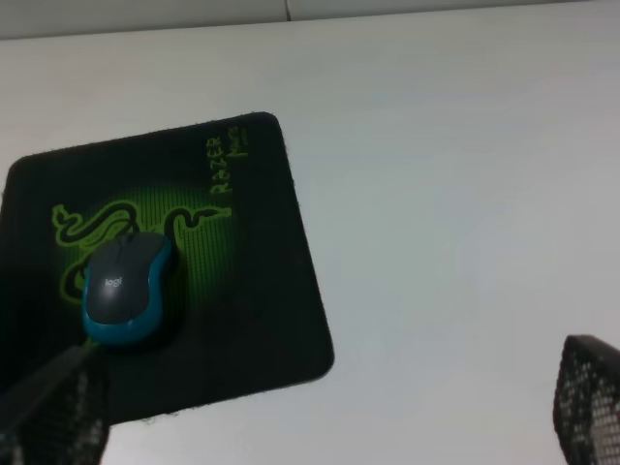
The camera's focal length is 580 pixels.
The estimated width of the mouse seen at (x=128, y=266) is 52 millimetres.
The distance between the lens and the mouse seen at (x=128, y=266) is 404 millimetres.
